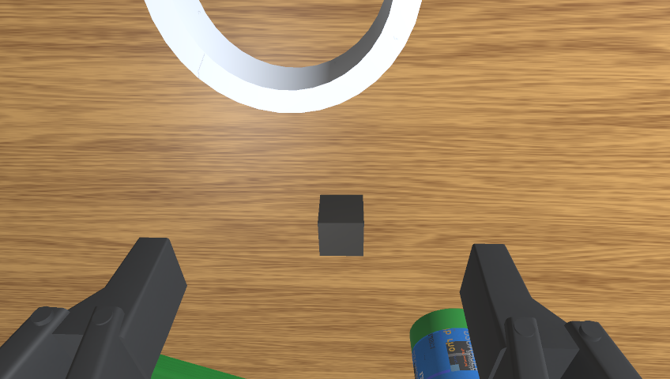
Query: Distance of the cube at (340, 225) from the lens (inches)?
Result: 8.1 inches.
Query: how far away is point (435, 112) from the camera in this shot
[inches]
Result: 7.6 inches.
Query: Is the separation between point (417, 32) and the camera under 20 inches? Yes or no?
Result: Yes.
Query: What's the depth to point (579, 177) (inches)?
Result: 8.3 inches.
Query: how far apart the cube at (340, 225) and point (579, 177)
[inches]
Result: 4.8 inches.
